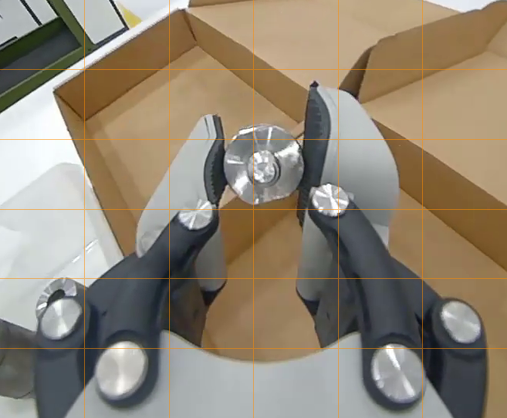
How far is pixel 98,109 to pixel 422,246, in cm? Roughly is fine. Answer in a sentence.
I get 46 centimeters.
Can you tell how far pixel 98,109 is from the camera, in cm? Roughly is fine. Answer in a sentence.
The depth is 52 centimeters.
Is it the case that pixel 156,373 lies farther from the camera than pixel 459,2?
no
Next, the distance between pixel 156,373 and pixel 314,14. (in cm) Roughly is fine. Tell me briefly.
Around 52 centimeters.
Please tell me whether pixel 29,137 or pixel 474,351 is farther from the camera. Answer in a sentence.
Pixel 29,137 is deeper.
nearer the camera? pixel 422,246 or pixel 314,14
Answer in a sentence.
That would be pixel 422,246.
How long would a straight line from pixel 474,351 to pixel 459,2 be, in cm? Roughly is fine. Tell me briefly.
Roughly 164 centimeters in a straight line.
